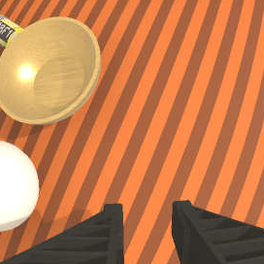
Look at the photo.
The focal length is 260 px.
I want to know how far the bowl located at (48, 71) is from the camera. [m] ~0.215 meters
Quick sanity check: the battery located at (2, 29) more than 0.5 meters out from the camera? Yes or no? no
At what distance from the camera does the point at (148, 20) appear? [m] ~0.216 meters
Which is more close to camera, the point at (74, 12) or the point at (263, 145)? the point at (263, 145)
